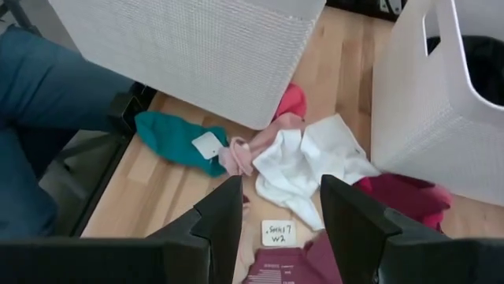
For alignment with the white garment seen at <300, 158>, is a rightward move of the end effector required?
yes
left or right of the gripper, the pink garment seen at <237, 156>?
left
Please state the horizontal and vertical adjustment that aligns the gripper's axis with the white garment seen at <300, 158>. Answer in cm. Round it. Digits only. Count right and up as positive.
(6, -10)
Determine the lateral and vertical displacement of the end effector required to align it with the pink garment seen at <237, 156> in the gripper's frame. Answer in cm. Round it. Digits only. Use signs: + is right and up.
(-4, -9)
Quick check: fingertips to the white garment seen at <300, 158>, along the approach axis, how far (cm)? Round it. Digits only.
26
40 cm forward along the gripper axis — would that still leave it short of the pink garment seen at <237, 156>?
no
